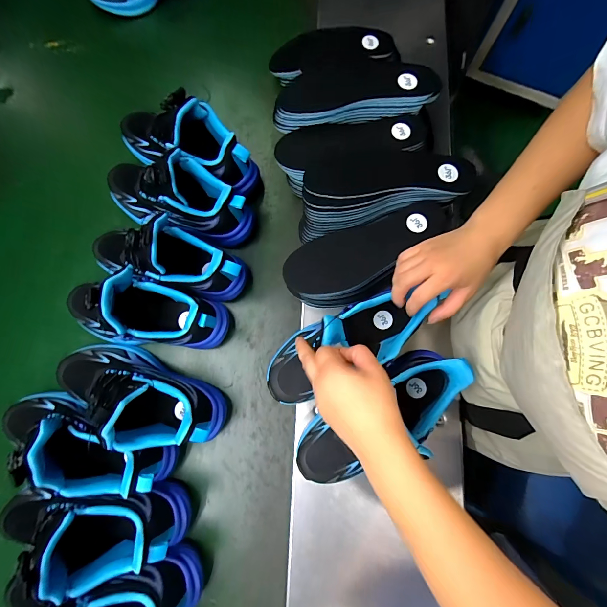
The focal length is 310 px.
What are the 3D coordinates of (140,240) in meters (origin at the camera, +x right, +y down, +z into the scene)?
(-0.202, -0.078, 0.387)

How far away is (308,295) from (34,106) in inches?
27.33

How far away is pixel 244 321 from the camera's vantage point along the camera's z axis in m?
0.502

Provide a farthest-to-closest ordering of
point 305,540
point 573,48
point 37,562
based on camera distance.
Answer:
1. point 573,48
2. point 305,540
3. point 37,562

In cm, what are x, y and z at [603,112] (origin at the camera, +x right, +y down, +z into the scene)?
(23.0, -14.7, 24.0)

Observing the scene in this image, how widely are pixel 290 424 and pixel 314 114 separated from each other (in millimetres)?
455

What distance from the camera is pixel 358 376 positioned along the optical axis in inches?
10.53

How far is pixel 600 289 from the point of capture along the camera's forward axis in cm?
18.5

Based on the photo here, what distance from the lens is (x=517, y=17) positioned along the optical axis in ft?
3.339

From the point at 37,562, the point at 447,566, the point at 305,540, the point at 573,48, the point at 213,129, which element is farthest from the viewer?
the point at 573,48

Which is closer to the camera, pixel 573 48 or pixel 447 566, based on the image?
pixel 447 566

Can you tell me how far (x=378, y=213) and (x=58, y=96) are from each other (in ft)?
2.237

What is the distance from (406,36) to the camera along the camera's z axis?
77.6 cm

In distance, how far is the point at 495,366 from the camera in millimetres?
343

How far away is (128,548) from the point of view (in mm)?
396

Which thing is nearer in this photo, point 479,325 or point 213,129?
point 479,325

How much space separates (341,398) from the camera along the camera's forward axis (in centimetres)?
25.9

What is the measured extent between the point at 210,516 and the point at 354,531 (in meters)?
0.213

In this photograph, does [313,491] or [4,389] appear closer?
[313,491]

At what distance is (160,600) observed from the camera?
36.0 cm

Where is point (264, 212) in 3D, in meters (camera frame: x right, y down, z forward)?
(-0.067, -0.159, 0.544)

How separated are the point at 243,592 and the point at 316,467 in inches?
9.76

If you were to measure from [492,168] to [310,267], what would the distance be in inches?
54.28
